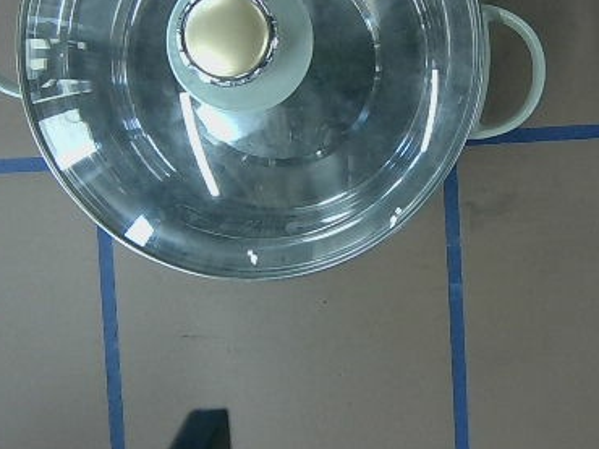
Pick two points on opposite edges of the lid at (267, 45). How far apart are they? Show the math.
Real size ~ 24.1 cm
Opposite edges: (21, 45), (484, 45)
Size in the image = 484 - 21 = 463 px
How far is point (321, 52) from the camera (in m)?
0.449
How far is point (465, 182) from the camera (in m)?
0.522
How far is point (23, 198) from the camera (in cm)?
52.2
